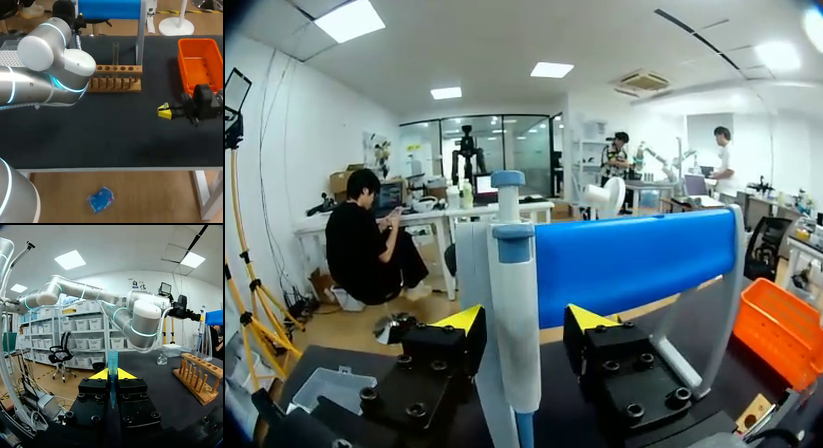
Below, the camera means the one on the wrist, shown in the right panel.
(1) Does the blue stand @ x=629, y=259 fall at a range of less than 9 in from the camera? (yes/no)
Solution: Yes.
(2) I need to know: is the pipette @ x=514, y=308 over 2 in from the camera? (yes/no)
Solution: Yes.
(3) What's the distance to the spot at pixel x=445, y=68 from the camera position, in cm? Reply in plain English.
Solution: The range from the camera to the spot at pixel x=445, y=68 is 268 cm.
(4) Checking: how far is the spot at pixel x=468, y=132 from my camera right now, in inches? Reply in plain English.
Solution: The spot at pixel x=468, y=132 is at a depth of 110 in.
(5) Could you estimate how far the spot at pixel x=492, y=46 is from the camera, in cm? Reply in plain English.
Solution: The spot at pixel x=492, y=46 lies at roughly 222 cm from the camera.
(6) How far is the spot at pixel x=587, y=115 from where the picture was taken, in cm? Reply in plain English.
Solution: The depth of the spot at pixel x=587, y=115 is 424 cm.
